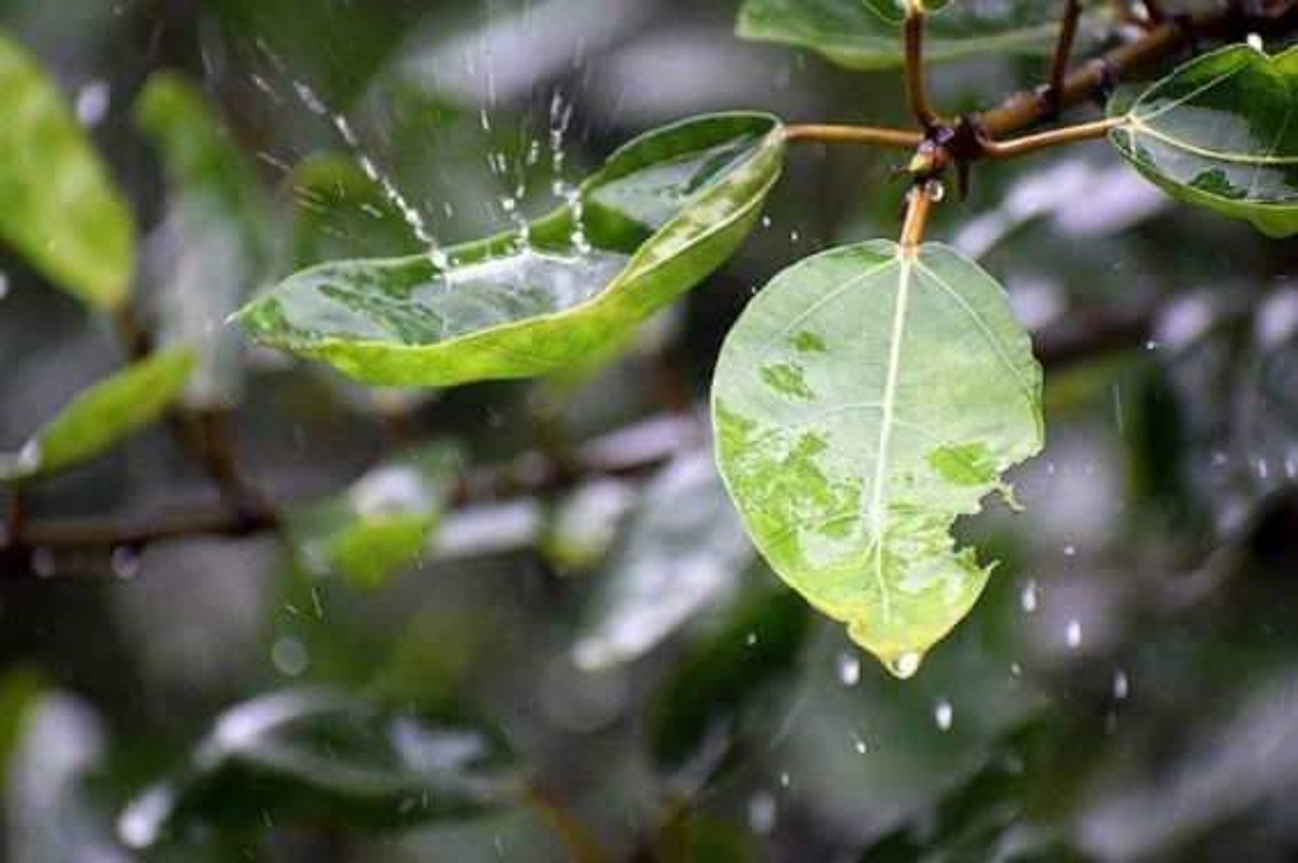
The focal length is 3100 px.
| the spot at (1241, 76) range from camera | 53.0 cm. |
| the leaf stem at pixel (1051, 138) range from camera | 51.3 cm. |
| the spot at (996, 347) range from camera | 50.1 cm. |
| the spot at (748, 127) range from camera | 55.2 cm. |
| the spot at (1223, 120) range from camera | 53.0 cm. |
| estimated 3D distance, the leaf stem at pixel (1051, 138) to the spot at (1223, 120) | 3.6 cm. |
